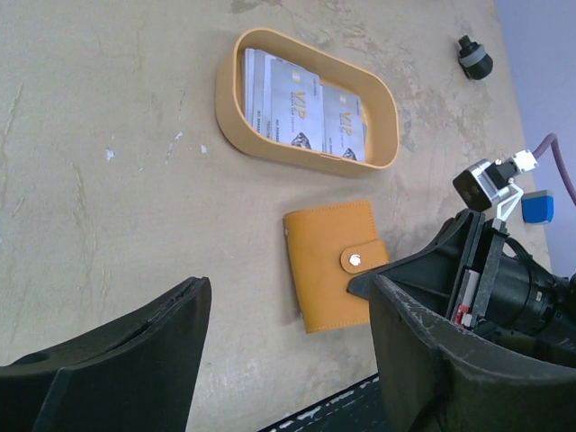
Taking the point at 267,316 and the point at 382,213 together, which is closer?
the point at 267,316

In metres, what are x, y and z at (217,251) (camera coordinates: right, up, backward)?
(-0.056, -0.028, -0.312)

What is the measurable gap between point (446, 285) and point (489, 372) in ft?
0.879

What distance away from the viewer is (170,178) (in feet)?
0.986

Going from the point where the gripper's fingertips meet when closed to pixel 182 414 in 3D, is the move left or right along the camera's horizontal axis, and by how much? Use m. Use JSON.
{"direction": "left", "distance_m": 0.032}

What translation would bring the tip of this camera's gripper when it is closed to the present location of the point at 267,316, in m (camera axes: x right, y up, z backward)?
(-0.017, -0.059, -0.180)

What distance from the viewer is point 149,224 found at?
0.939 ft

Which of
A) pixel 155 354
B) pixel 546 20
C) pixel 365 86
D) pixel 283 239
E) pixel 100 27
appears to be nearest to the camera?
pixel 155 354

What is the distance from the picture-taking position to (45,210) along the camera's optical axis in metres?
0.252

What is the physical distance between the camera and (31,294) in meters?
0.241

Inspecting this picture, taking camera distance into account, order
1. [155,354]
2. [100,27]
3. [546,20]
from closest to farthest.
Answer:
[155,354], [100,27], [546,20]

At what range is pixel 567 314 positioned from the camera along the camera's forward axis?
0.928 ft

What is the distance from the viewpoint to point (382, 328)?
0.390 feet

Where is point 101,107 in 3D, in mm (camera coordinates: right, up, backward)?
(-132, 77, -281)

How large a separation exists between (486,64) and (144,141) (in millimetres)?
518

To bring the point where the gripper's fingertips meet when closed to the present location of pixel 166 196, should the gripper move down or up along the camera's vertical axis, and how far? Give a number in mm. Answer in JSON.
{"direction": "up", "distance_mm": 41}

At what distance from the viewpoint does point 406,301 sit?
0.363ft

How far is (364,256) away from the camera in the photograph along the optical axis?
0.322 m

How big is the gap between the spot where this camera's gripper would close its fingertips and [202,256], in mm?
170

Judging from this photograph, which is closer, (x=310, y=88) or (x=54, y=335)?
(x=54, y=335)

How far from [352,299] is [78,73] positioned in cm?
26.3

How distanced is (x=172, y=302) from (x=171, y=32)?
27.9 centimetres

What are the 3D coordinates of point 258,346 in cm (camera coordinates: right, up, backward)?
(-2.4, -10.7, -31.9)

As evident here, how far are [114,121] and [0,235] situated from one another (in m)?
0.103

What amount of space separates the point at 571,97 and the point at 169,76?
0.668 meters

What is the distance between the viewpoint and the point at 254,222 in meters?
0.335
